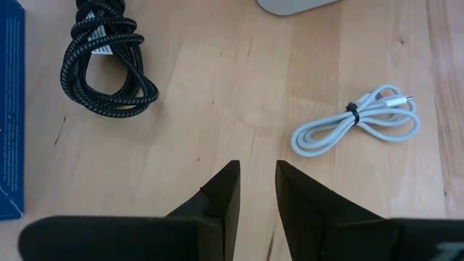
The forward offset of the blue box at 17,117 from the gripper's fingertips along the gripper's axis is 56 millimeters.
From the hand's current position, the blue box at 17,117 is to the left.
